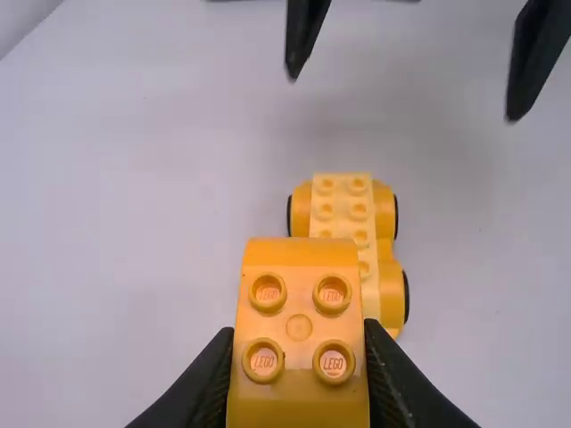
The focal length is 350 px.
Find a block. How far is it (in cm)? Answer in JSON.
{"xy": [298, 374], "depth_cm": 8.0}
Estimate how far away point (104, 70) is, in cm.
35.6
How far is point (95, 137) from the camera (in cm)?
29.3
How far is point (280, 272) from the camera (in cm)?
9.2
